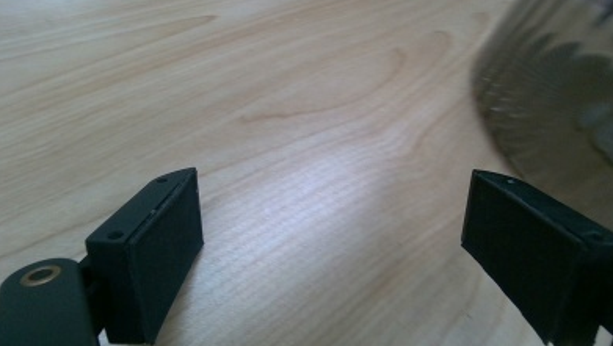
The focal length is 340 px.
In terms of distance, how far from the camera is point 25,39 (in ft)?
0.403

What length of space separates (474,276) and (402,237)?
0.092 feet

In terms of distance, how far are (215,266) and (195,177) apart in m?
0.029

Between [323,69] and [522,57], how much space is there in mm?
85

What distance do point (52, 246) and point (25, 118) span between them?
0.047 metres

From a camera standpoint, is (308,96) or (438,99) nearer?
(308,96)

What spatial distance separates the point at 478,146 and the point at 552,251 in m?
0.094

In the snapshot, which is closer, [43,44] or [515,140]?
[43,44]

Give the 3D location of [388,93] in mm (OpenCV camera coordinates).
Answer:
(37, -37, 156)

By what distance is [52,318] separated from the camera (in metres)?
0.048

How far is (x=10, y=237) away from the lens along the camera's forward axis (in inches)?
3.50

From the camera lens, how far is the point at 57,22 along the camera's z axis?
0.429ft

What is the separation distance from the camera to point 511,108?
0.496 feet

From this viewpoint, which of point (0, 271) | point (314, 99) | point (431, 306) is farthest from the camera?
point (314, 99)

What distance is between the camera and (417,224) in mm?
123

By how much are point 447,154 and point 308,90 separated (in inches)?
2.57

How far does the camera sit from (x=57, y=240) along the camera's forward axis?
0.091 metres

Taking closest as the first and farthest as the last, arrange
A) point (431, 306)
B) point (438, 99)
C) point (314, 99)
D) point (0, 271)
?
1. point (0, 271)
2. point (431, 306)
3. point (314, 99)
4. point (438, 99)

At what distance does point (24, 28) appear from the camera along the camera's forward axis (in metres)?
0.125

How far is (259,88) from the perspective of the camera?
0.139 meters

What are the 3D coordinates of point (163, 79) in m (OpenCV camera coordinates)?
(-0.055, -0.036, 0.129)

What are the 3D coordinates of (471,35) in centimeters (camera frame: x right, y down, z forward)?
(9.8, -8.3, 20.2)

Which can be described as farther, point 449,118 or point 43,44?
point 449,118
